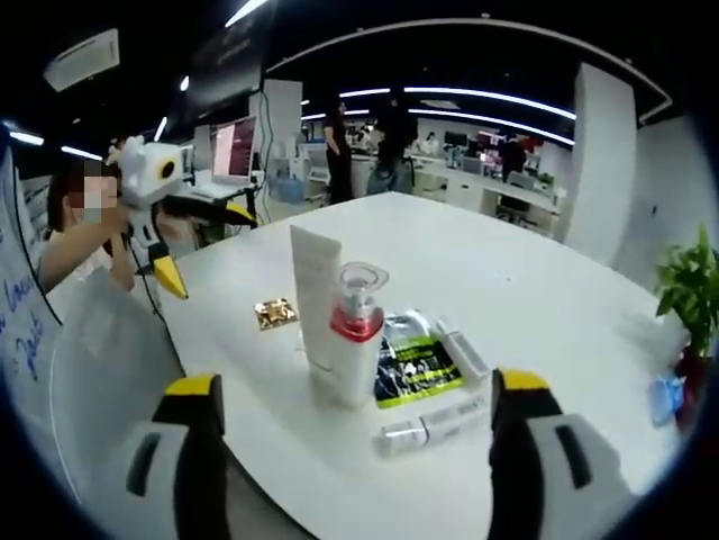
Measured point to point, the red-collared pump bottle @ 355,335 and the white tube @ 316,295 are 0.051 m apart.
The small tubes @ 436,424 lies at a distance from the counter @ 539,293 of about 0.445 m.
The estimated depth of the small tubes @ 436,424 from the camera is 0.185 m.
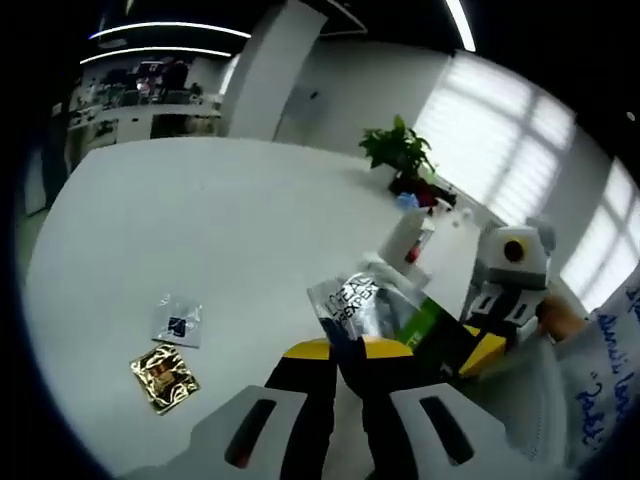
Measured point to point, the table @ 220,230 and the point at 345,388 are 0.311 m apart.
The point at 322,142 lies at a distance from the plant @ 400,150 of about 2.070 m.
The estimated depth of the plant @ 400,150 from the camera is 0.920 m.
